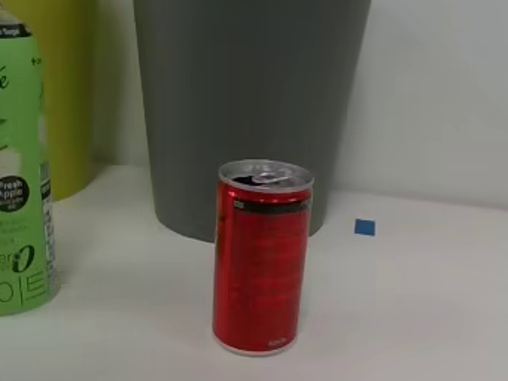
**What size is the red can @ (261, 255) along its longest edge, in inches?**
4.5 in

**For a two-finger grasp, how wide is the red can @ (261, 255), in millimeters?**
51 mm

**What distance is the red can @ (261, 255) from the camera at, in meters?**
0.313 m

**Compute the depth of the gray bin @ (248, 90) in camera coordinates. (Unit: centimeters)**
42.3 cm

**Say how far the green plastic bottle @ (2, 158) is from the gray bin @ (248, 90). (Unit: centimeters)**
17.4 cm

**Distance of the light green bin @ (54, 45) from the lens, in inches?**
18.6 in

